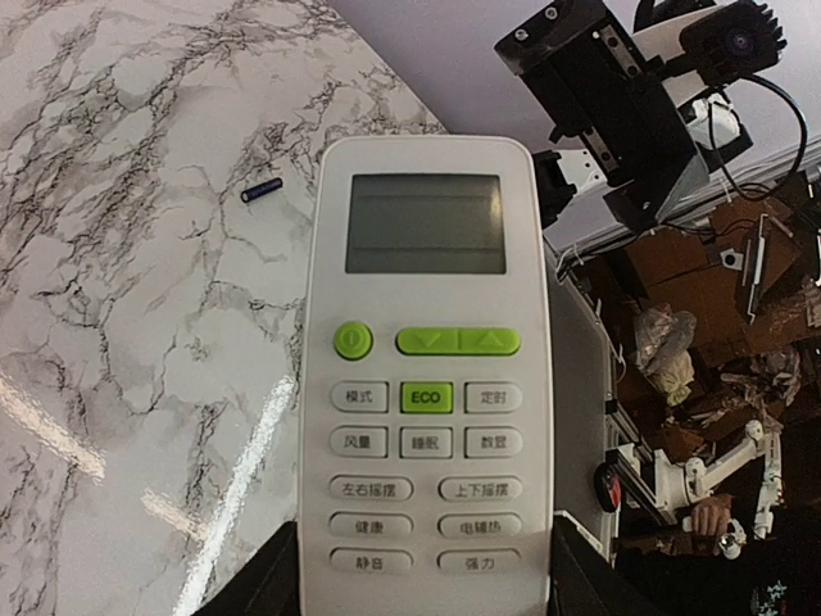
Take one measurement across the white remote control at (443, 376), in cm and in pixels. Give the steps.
True span ≈ 5.4 cm
Endpoints: (302, 376), (550, 376)
Apparent span = 550 − 302 = 248 px
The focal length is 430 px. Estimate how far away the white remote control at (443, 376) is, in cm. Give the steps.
Distance = focal length × true span ÷ apparent span = 430 × 5.4 ÷ 248 = 9.4 cm
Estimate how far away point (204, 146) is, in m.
0.309
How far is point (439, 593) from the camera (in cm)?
7.8
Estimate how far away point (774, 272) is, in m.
2.002
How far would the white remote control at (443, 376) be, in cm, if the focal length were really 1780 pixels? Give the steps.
Distance = focal length × true span ÷ apparent span = 1780 × 5.4 ÷ 248 = 38.8 cm
